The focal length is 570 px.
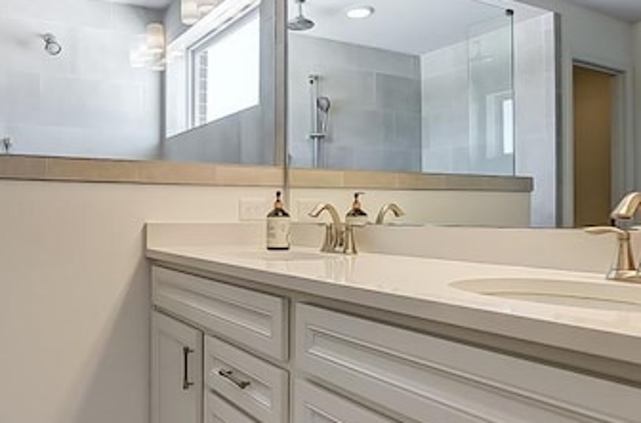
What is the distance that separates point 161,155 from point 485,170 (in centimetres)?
110

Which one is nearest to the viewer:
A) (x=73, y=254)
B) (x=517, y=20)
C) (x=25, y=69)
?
(x=517, y=20)

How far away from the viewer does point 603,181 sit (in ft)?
4.19

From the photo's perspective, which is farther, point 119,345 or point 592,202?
point 119,345

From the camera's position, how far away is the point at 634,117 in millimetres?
1234

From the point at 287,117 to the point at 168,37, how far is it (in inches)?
26.6

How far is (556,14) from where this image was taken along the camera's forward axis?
4.44 ft

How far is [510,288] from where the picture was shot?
120 centimetres

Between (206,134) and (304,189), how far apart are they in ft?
1.55

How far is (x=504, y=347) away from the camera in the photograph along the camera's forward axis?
733mm

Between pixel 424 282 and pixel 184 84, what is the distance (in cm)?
164

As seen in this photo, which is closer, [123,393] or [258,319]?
[258,319]

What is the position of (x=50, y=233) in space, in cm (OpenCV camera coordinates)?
(-84, 7, 167)

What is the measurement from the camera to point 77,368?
1.72m

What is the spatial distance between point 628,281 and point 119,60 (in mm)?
1941

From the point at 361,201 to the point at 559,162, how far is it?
0.73 metres

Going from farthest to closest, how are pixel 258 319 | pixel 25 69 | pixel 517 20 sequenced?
pixel 25 69
pixel 517 20
pixel 258 319

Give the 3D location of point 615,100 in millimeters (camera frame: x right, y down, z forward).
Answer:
(598, -229, 1261)

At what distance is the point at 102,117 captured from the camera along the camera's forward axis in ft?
7.00

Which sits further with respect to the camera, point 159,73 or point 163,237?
point 159,73

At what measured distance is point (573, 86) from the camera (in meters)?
1.32

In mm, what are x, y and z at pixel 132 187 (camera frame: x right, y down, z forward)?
(-624, -77, 1806)

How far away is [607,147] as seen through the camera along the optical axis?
4.19 feet
